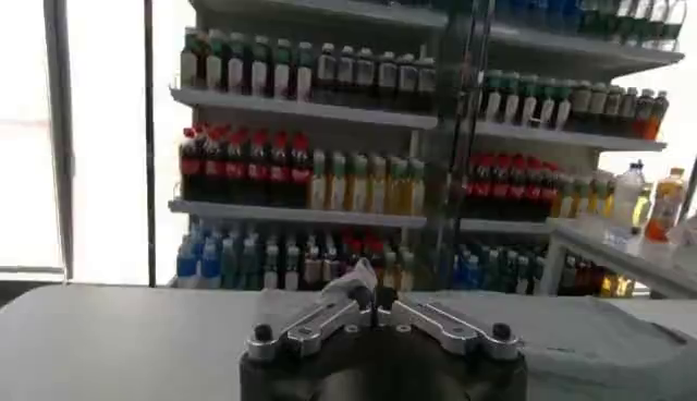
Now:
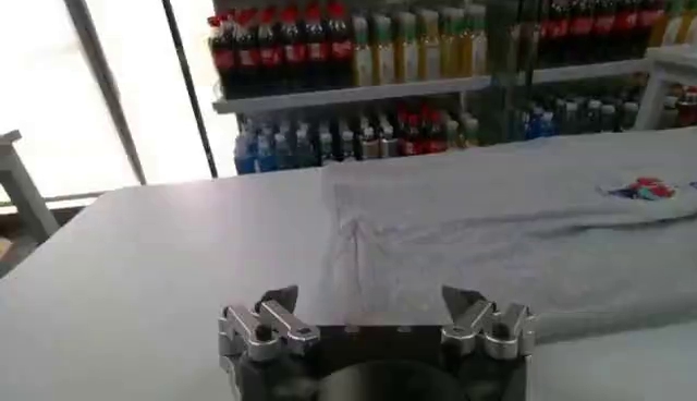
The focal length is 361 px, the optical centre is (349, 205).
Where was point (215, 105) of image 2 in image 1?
[170, 203]
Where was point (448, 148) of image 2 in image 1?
[385, 276]
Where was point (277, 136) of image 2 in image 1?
[225, 241]
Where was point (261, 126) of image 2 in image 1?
[211, 229]
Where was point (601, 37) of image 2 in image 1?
[514, 202]
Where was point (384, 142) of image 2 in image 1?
[327, 262]
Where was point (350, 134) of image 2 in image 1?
[296, 250]
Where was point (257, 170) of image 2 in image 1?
[198, 274]
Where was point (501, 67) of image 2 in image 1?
[436, 212]
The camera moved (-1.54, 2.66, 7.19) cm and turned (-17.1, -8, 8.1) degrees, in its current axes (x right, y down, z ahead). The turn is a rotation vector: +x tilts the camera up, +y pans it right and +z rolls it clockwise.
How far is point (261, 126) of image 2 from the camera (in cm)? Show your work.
In image 1: (211, 229)
Lens distortion: small
Without the rotation = (211, 229) rotated by (17.1, 8, -8.1) degrees = (262, 137)
Disparity in y = 137 - 126 = 11 px
Pixels from centre = 137 - 205 = -68 px
Depth = (focal length * move down - pixels from centre * move ahead) / disparity = (361 * 2.66 - (-68) * 7.19) / 11 = (960.26 - (-488.92)) / 11 = 1449.18 / 11 = 131.7 cm
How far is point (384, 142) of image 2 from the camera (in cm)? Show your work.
In image 1: (327, 262)
Lens distortion: small
Without the rotation = (327, 262) rotated by (17.1, 8, -8.1) degrees = (378, 153)
Disparity in y = 153 - 142 = 11 px
Pixels from centre = 153 - 205 = -52 px
Depth = (focal length * move down - pixels from centre * move ahead) / disparity = (361 * 2.66 - (-52) * 7.19) / 11 = (960.26 - (-373.88)) / 11 = 1334.14 / 11 = 121.3 cm
